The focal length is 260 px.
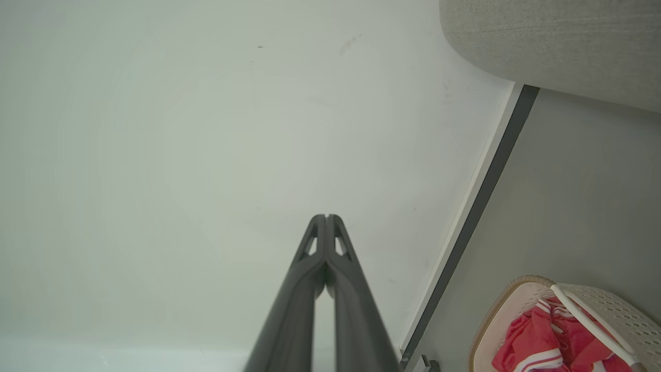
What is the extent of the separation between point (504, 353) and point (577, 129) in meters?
0.419

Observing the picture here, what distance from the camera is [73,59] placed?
1.461 ft

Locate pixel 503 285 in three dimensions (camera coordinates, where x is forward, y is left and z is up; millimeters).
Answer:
(576, -410, -232)

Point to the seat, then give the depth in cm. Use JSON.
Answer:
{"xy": [557, 41], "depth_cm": 18.2}

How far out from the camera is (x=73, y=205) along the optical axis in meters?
0.581

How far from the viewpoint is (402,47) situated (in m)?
0.480

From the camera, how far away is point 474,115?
551mm

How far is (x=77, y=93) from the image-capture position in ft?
1.552

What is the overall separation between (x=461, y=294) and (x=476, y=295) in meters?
0.066

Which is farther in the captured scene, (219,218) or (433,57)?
(219,218)

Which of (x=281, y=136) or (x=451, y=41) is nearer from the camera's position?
(x=451, y=41)

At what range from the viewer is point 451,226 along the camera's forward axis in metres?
0.690

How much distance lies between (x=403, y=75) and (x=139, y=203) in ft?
2.202

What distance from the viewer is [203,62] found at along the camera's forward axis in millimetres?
470

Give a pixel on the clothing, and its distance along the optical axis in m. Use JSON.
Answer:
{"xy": [547, 341], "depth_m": 0.345}

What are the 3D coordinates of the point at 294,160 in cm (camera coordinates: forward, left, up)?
(57.3, 7.8, 5.9)

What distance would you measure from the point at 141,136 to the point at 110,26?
0.207 metres

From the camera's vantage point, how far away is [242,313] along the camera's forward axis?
2.634ft

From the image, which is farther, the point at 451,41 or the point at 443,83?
the point at 443,83

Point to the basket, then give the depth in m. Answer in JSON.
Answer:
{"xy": [604, 305], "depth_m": 0.312}
